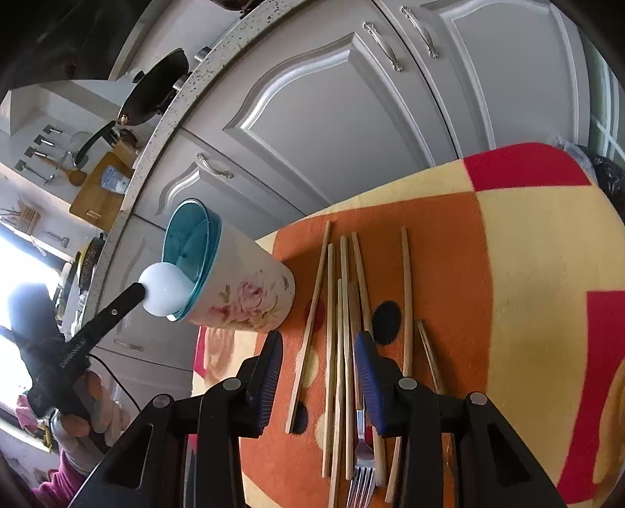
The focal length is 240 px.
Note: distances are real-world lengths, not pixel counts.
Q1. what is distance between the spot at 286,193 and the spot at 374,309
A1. about 19.1 in

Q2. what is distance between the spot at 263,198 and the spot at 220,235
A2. about 18.2 in

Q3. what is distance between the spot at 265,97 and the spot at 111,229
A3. about 25.2 in

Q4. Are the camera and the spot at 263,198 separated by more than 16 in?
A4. yes

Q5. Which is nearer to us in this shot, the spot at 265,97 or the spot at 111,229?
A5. the spot at 265,97

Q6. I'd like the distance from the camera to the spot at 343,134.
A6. about 16.7 in

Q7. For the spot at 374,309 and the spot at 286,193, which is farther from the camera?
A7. the spot at 286,193

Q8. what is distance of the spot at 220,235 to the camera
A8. about 7.8 in

